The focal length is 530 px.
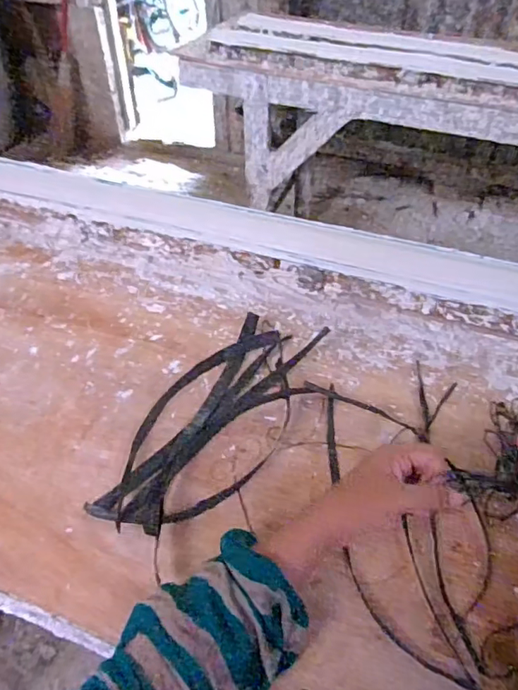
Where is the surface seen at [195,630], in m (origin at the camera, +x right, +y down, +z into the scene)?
(-0.044, 0.197, 0.364)

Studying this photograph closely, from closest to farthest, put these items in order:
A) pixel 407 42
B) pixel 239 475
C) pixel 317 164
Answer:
pixel 239 475
pixel 407 42
pixel 317 164

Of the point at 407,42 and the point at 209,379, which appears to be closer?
the point at 209,379

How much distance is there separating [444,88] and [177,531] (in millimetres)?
1272

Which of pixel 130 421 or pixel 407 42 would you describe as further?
pixel 407 42

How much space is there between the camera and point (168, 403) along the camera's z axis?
582 mm

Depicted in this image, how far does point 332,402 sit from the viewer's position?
1.910 ft

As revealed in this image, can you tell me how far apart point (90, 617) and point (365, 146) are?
8.214ft

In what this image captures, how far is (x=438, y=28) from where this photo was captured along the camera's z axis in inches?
82.58

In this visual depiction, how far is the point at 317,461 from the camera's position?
538 mm

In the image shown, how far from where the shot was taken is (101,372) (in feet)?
2.030

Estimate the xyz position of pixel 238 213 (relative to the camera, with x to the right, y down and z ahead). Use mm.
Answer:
(-30, -199, 795)

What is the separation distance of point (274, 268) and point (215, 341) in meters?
0.155

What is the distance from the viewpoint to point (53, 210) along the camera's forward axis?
0.820m

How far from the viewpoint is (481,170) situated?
94.08 inches

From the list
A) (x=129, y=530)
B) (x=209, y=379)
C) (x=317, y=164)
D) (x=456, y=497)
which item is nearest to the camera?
(x=456, y=497)

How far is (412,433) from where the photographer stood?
561 millimetres

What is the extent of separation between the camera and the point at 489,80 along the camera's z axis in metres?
1.276

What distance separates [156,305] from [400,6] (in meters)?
2.100

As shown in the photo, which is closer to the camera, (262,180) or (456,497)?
(456,497)

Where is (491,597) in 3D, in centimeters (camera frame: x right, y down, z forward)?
(19.6, 21.3, 44.4)

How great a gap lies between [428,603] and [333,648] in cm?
8.8

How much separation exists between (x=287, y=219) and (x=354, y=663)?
0.573 meters
